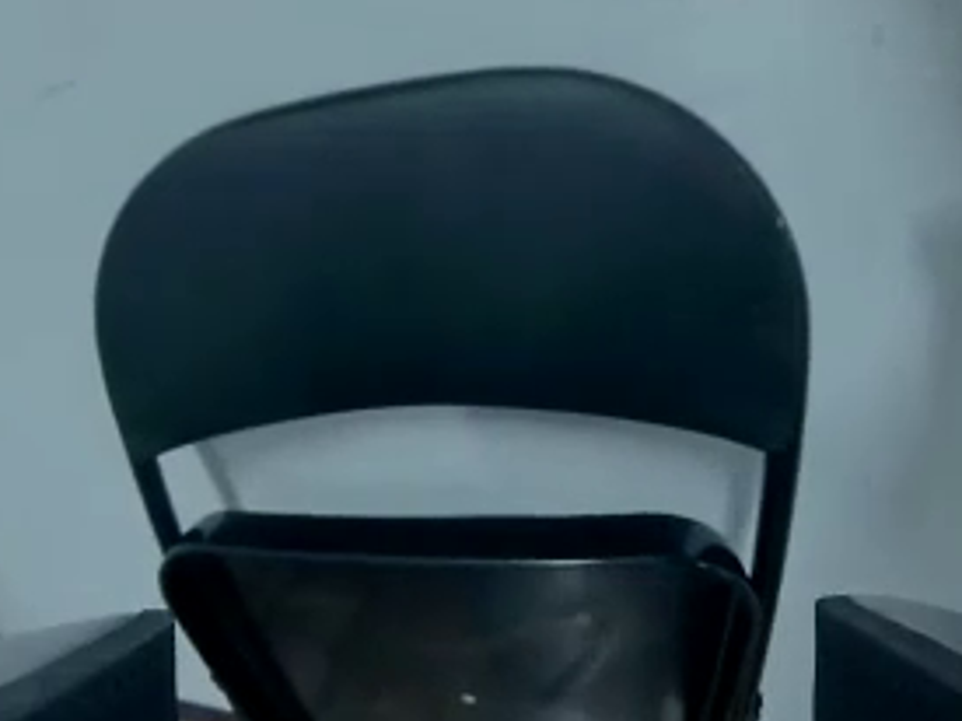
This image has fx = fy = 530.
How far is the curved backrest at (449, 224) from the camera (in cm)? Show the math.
True size ≈ 17.6 cm
Edges: (446, 79), (453, 405)
Size in pixels = √((453 − 446)² + (405 − 79)²) = 326 px
Depth = focal length × true size / size in pixels = 530 × 17.6 / 326 = 28.6 cm
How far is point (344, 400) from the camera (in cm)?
31.0
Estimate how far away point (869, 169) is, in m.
0.261
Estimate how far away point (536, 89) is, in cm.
24.5
